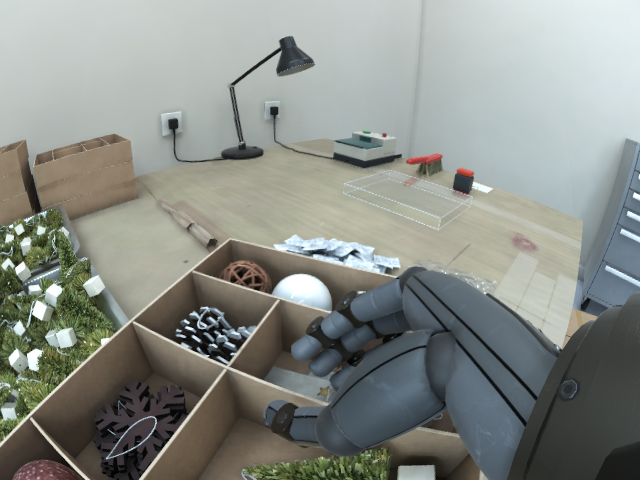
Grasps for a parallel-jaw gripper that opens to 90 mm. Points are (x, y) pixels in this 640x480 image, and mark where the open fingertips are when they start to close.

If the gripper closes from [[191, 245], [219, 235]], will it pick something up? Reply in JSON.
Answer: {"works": true}

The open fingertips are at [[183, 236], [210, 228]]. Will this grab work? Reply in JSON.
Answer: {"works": true}

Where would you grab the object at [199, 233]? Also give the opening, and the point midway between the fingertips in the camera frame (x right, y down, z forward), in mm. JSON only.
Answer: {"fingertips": [[187, 241], [212, 230]], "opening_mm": 64, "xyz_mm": [-241, -8, 620]}

